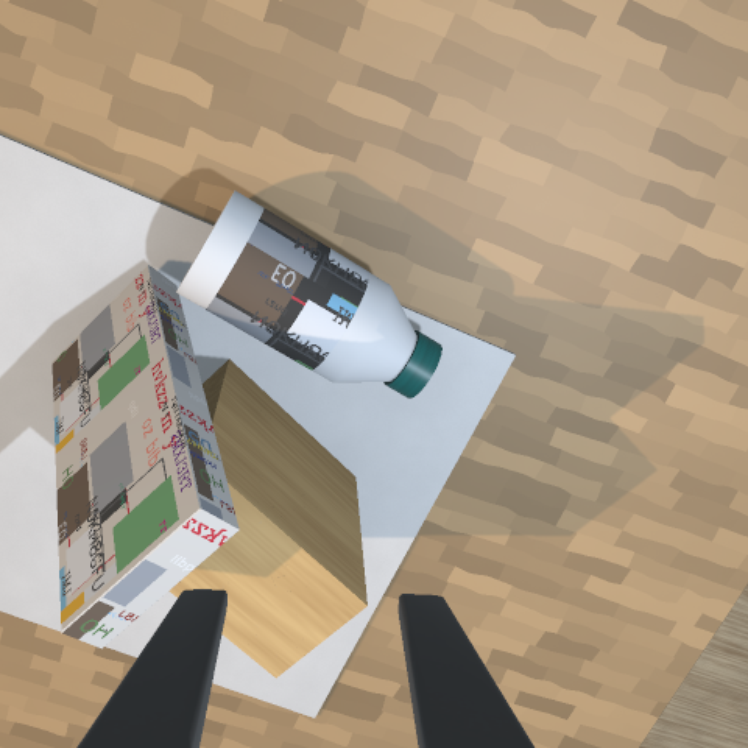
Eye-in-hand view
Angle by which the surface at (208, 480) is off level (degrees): 90°
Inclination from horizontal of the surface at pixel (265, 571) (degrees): 0°
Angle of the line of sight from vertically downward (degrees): 22°
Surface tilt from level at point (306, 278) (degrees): 34°
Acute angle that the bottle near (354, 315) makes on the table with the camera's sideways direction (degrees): 33°
